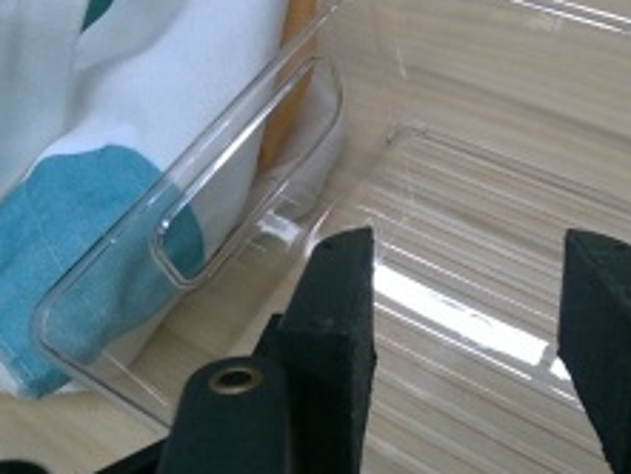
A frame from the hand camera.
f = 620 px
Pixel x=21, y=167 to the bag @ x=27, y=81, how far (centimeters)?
That's roughly 3.2 cm.

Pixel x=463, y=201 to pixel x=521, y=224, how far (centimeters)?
That's roughly 2.4 cm.

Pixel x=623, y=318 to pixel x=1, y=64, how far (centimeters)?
That's roughly 18.3 cm.

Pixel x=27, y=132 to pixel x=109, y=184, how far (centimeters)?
That's roughly 3.6 cm.

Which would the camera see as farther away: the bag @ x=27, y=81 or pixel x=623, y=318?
That's the bag @ x=27, y=81.

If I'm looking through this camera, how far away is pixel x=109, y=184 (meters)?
I'd say 0.189 m.

